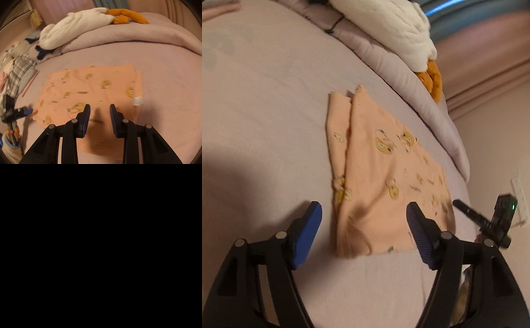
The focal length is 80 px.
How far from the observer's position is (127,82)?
0.182 metres

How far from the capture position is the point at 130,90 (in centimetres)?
16.8

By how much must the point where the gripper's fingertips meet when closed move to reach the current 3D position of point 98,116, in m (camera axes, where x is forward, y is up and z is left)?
(0.022, -0.024, 0.005)

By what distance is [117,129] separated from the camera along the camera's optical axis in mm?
68

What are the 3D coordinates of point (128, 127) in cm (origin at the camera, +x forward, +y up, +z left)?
(6.7, -4.0, -2.7)

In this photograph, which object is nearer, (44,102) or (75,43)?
(44,102)

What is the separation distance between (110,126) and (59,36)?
51.1 cm

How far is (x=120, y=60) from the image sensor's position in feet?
0.806

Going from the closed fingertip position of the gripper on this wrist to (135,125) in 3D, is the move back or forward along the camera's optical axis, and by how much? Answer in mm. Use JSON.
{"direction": "back", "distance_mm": 62}

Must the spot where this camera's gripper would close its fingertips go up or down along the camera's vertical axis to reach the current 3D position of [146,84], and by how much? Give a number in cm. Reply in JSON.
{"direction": "up", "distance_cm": 4.1}

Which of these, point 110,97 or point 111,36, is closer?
point 110,97

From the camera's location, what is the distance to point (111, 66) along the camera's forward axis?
23.5cm

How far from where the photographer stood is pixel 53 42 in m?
0.377

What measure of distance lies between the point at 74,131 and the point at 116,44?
1.185 feet

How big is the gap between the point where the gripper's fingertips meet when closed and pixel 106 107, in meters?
0.036

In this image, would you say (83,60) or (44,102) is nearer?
(44,102)

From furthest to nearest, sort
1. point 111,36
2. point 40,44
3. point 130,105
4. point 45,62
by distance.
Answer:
point 45,62
point 40,44
point 111,36
point 130,105

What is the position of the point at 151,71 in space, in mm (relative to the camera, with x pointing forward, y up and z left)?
(180, 43, -143)

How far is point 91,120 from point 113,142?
0.204 ft

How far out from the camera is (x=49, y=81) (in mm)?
317

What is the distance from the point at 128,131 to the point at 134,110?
0.295 feet

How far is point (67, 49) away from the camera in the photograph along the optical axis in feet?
1.465

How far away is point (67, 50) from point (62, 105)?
1.348 feet

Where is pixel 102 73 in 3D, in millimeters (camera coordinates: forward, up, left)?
(229, 41, -6)

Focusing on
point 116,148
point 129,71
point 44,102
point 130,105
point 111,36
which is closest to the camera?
point 116,148

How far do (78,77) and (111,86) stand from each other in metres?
0.122

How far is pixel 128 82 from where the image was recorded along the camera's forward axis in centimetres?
18.2
